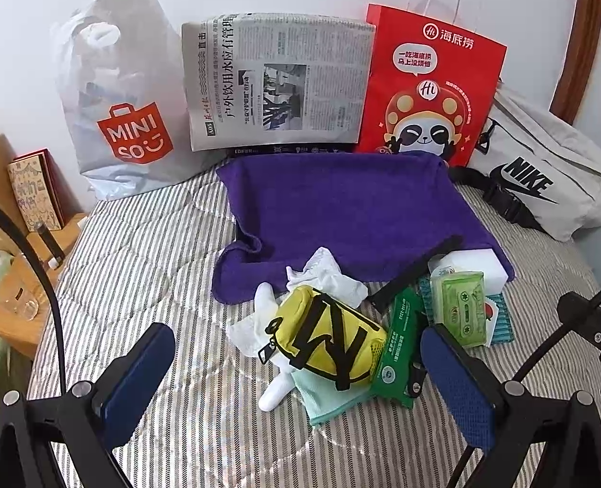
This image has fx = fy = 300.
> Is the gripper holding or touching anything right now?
No, the gripper's jaws are open and not holding anything.
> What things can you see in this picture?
Shopping bags, a newspaper, a Nike bag, a purple cloth, a yellow pouch, green packets, white and light green cloths, a striped bed, and a book.
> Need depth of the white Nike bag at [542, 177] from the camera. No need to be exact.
38 centimetres
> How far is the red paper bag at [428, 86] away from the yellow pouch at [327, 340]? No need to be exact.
40 centimetres
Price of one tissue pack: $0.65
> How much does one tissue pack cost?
One tissue pack costs $0.65.
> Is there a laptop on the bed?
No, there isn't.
